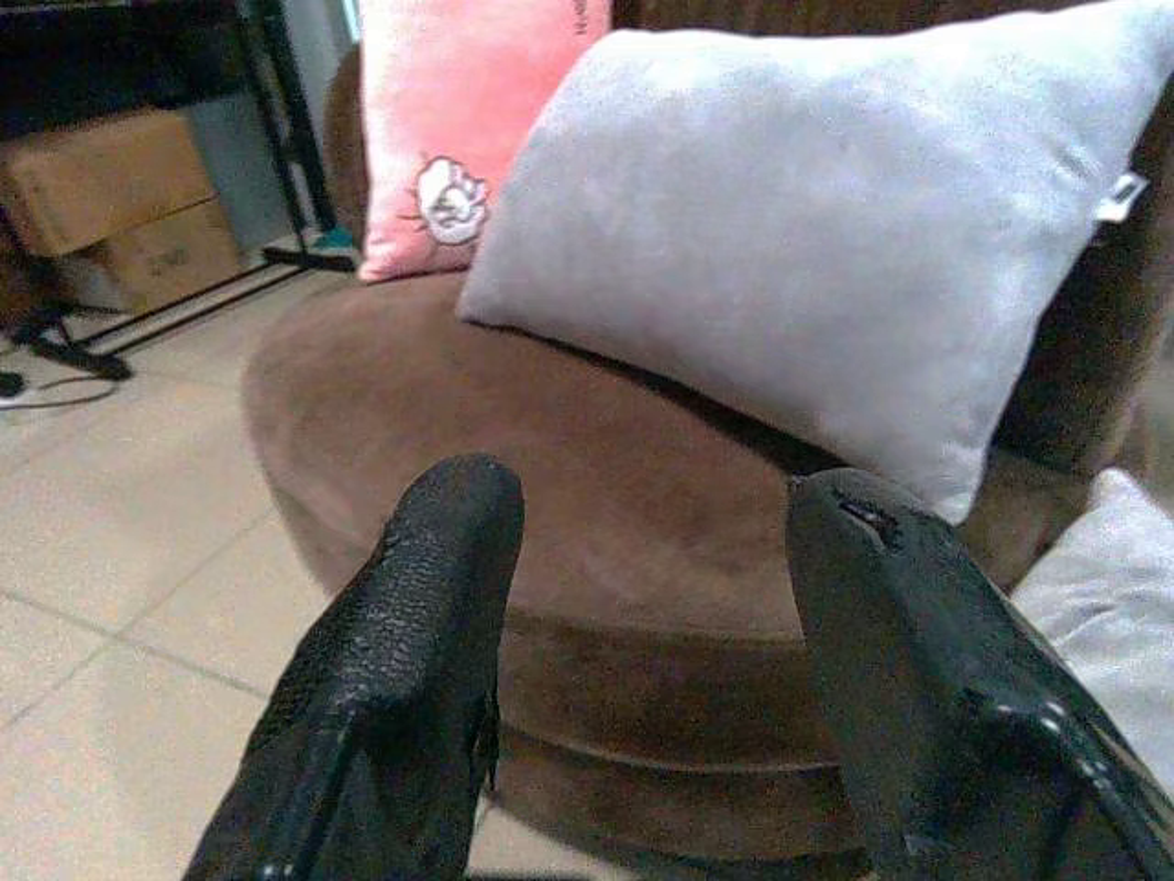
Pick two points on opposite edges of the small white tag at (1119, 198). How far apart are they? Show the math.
True span: about 2.8 cm
Endpoints: (1105, 221), (1135, 175)
Apparent span = sqrt((1135 - 1105)^2 + (221 - 175)^2) = 55 px
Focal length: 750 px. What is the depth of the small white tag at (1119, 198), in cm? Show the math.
Distance from the camera = focal length * true span / apparent span = 750 * 2.8 / 55 = 38.2 cm
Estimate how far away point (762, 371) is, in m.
0.42
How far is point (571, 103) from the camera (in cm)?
54.3
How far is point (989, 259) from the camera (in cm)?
35.9
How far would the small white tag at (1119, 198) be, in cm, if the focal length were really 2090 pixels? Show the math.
Distance from the camera = focal length * true span / apparent span = 2090 * 2.8 / 55 = 106.4 cm
